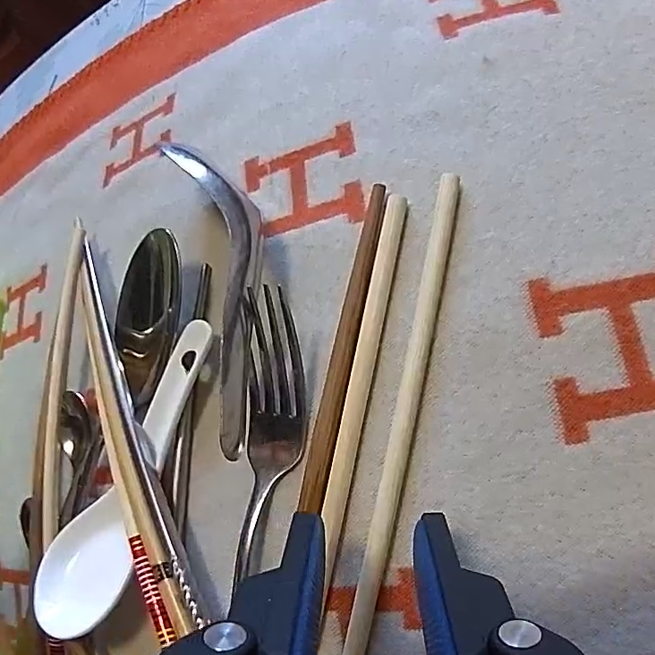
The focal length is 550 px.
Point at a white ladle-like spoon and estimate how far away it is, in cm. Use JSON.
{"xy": [81, 574], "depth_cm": 17.1}
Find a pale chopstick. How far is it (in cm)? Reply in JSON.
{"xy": [445, 218], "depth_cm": 15.3}
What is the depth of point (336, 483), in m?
0.15
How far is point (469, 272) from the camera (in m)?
0.15
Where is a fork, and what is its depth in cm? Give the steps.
Position in the image: (276, 360)
Endpoints: (247, 437), (304, 440)
Span in the image = √((304 − 247)² + (440 − 437)²) = 57 px
Actual span ≈ 1.8 cm
Depth = focal length × actual span ÷ span in the image = 550 × 1.8 ÷ 57 = 17.4 cm
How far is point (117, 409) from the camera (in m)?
0.18
